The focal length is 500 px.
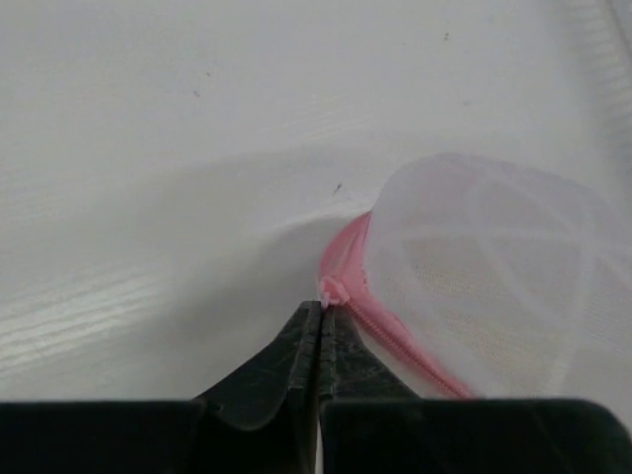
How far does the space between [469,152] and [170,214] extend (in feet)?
0.660

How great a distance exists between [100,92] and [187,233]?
8.9 centimetres

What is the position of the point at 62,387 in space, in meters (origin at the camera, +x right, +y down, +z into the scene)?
(-0.126, 0.075, 0.249)

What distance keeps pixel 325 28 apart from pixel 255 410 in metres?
0.297

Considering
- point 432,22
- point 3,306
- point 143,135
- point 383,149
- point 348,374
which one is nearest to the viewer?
point 348,374

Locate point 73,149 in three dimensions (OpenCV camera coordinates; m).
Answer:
(-0.127, -0.046, 0.268)

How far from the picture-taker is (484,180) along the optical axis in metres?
0.344

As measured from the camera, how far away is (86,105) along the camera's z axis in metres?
0.274

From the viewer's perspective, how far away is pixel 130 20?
0.943 ft

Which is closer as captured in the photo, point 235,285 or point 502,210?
point 235,285

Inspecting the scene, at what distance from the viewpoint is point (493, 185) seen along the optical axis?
346 millimetres

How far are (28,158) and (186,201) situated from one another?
8.0 centimetres

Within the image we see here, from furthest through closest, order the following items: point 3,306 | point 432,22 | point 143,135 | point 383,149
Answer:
point 432,22 > point 383,149 > point 143,135 > point 3,306

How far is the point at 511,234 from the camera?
13.46 inches

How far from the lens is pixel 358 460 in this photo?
31mm

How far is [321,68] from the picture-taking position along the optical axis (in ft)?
1.038

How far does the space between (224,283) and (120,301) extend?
5.4 cm

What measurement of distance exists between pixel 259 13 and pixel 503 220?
21.2cm

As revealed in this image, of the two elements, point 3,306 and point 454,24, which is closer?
point 3,306

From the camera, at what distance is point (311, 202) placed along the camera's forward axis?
0.987ft

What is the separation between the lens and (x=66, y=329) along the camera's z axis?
0.253 metres

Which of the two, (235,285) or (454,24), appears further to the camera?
(454,24)

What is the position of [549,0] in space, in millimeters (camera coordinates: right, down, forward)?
(182, -184, 381)
